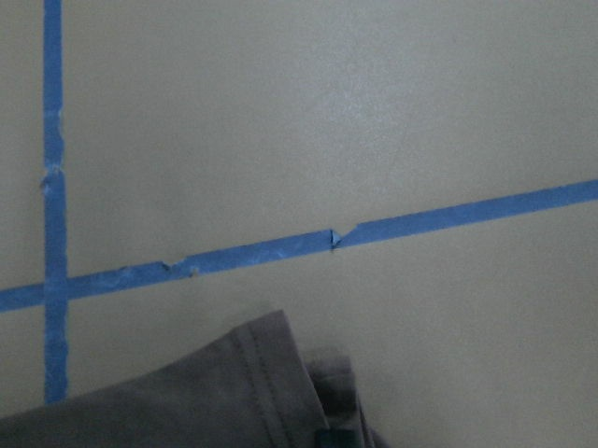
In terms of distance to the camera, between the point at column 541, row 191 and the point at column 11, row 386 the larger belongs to the point at column 541, row 191.
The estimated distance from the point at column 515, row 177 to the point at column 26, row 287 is 23.5 cm.
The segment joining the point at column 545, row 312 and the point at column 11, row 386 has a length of 23.0 cm.
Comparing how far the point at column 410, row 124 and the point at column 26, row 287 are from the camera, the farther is the point at column 410, row 124.
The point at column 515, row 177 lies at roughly 21.2 cm from the camera.
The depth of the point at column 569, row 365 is 18.2 cm.
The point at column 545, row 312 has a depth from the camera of 19.0 cm.
